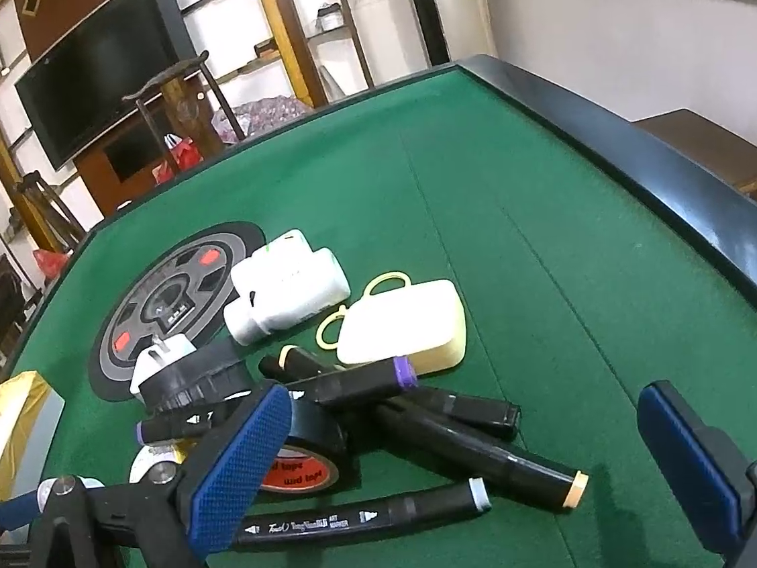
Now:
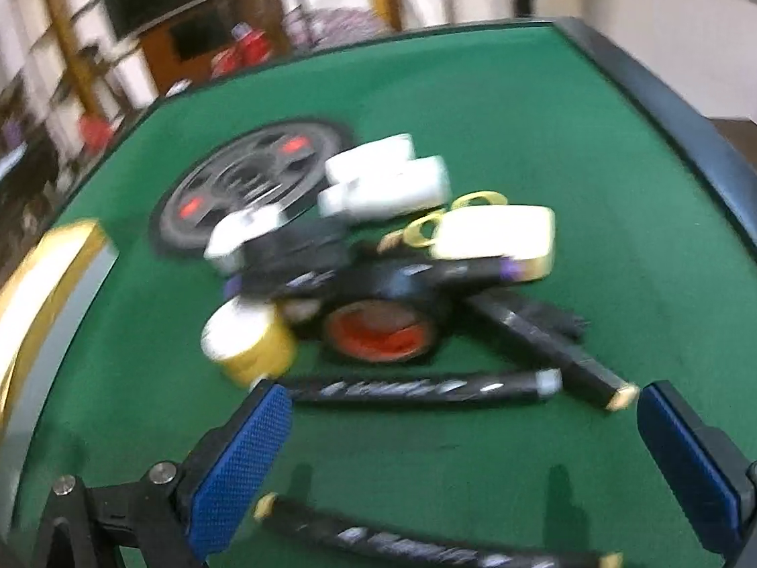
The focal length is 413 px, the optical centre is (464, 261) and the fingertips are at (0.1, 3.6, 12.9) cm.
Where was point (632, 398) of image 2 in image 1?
[588, 486]
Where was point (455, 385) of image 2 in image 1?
[371, 516]
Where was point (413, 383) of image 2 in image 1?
[327, 518]
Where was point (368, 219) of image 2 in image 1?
[277, 329]
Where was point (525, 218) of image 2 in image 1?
[429, 298]
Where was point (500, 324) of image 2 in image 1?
[415, 433]
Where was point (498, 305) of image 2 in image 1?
[411, 410]
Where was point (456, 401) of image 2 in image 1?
[379, 532]
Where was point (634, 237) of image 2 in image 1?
[568, 282]
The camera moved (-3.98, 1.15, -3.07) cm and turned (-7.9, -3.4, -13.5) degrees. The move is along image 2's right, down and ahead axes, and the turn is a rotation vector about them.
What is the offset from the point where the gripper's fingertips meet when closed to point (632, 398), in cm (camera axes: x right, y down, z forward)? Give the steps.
Match in image 1: (588, 486)
Lens distortion: too large to triangulate
Depth ≈ 17.2 cm
Right of the camera ≈ 7.8 cm
Down from the camera ≈ 6.3 cm
From the fingertips = (right, down, depth) − fingertips = (7.8, 6.3, 17.2) − (0.1, 3.6, 12.9) = (7.7, 2.7, 4.3) cm
Between the fingers? no
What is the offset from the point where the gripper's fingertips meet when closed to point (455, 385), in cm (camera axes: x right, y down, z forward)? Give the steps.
Match in image 1: (371, 516)
Lens distortion: too large to triangulate
Depth ≈ 17.1 cm
Right of the camera ≈ -0.4 cm
Down from the camera ≈ 5.3 cm
From the fingertips = (right, down, depth) − fingertips = (-0.4, 5.3, 17.1) − (0.1, 3.6, 12.9) = (-0.5, 1.7, 4.2) cm
Between the fingers? no
